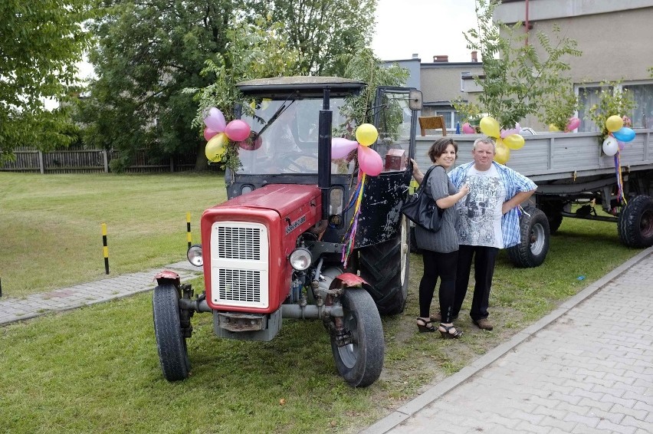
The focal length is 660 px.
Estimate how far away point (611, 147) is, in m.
9.92
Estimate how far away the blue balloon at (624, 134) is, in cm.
996.9
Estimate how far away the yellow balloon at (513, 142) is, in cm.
822.7
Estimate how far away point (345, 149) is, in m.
5.53
